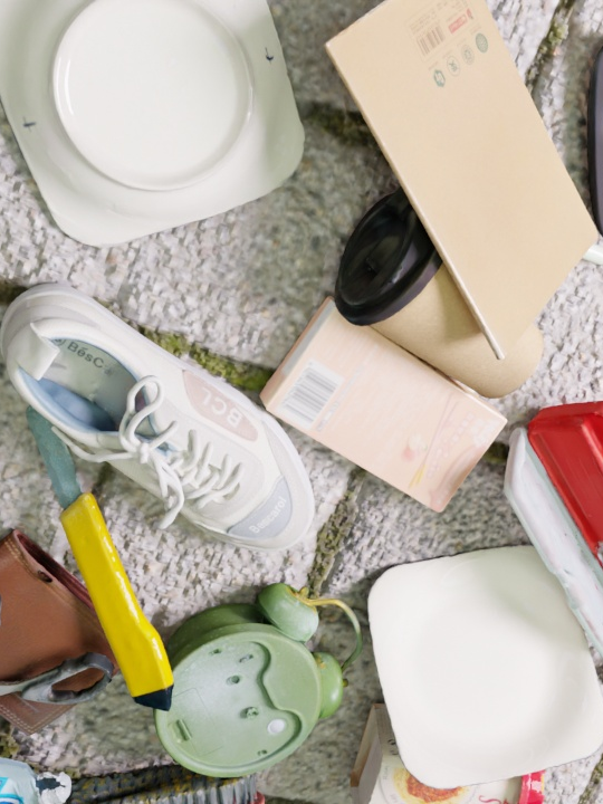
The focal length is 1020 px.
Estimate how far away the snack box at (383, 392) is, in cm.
70.2
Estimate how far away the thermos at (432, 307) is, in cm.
65.9
